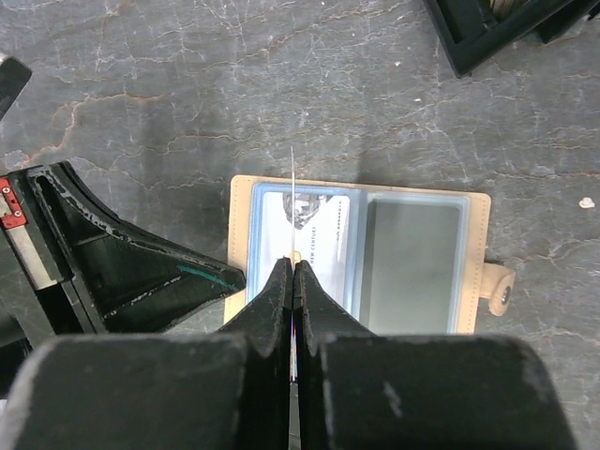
Q: Depth of the tan card holder at column 412, row 262 from the viewer, in inches? No need to be exact. Digits only.
A: 9
Q: Give me the range from the camera to the spot at column 322, row 155. In inches, please. No need to be exact. Digits only.
A: 10
Q: Depth of the spot at column 58, row 179 from the viewer, in inches? No need to be exact. Digits only.
A: 6
Q: What's the z-distance of the spot at column 196, row 71 from the camera, in inches? No need to be exact. Digits only.
A: 10
Q: camera to the spot at column 164, row 202 distance pls
In inches, please. No need to be exact. Digits only.
A: 11
Q: Is the spot at column 208, row 38 or is the spot at column 82, row 276 the farther one from the camera?
A: spot at column 208, row 38
